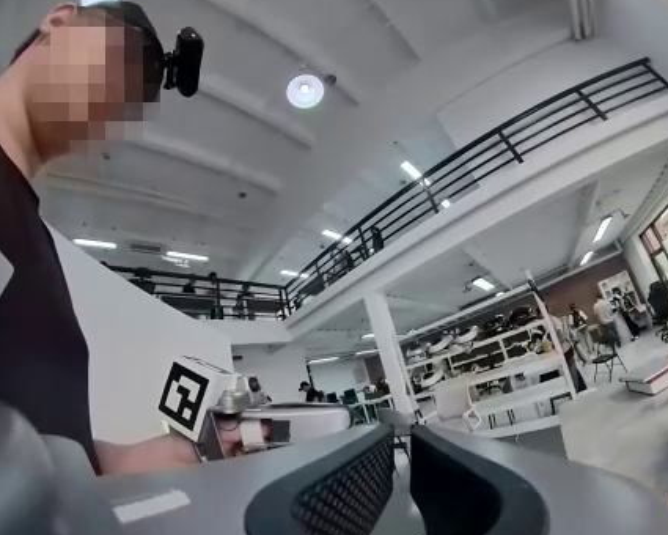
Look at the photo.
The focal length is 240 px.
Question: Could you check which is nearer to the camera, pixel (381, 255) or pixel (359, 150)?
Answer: The nearer one is pixel (381, 255).

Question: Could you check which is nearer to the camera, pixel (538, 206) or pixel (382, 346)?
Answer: The nearer one is pixel (538, 206).

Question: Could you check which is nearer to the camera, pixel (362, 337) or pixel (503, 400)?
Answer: The nearer one is pixel (503, 400).

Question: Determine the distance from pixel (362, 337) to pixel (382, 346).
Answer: 2.86 metres

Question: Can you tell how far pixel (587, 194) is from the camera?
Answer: I'd estimate 2.09 metres.

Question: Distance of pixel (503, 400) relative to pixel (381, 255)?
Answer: I get 2.67 metres.

